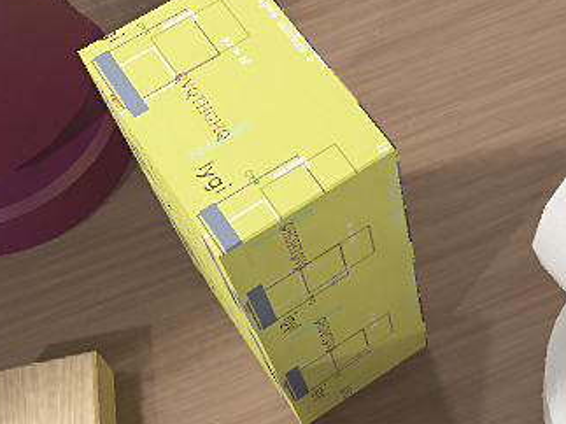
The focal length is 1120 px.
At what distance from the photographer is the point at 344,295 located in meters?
0.398

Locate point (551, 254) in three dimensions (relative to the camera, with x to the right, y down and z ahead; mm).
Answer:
(85, 14, 351)

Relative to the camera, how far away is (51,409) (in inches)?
18.37

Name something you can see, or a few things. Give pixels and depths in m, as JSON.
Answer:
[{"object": "box", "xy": [270, 184], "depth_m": 0.343}]

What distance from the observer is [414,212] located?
20.12 inches

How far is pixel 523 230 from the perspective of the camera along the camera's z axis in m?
0.497

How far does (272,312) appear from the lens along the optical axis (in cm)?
37.8

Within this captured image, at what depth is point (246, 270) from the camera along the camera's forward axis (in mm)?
348

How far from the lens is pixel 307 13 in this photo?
57.8cm

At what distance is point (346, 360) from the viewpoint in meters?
0.442
